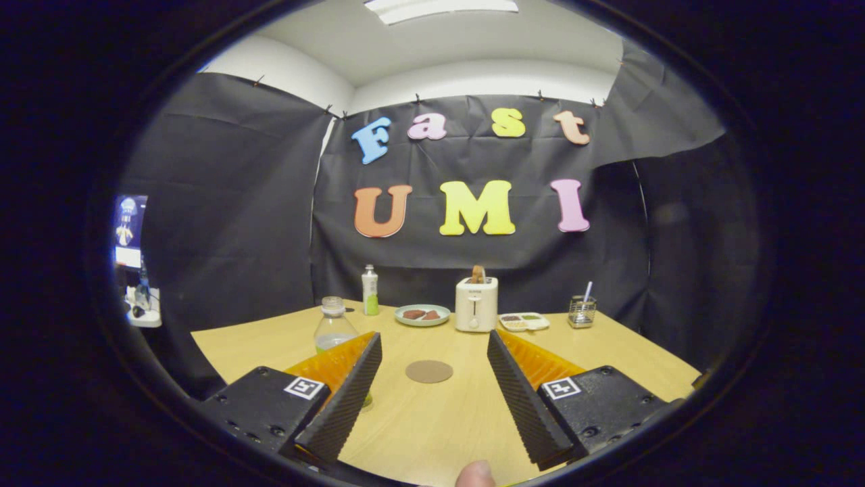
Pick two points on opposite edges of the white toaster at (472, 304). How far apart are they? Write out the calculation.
Actual size ≈ 12.5 cm
Edges: (455, 304), (497, 305)
Apparent size = √((497 − 455)² + (305 − 304)²) = 42 px
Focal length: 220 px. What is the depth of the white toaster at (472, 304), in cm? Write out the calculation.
Depth = focal length × actual size / apparent size = 220 × 12.5 / 42 = 65.5 cm
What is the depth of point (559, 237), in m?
0.865
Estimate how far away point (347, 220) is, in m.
1.059
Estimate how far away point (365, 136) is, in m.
1.131
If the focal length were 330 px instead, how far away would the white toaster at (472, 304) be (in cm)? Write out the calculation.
Depth = focal length × actual size / apparent size = 330 × 12.5 / 42 = 98.2 cm
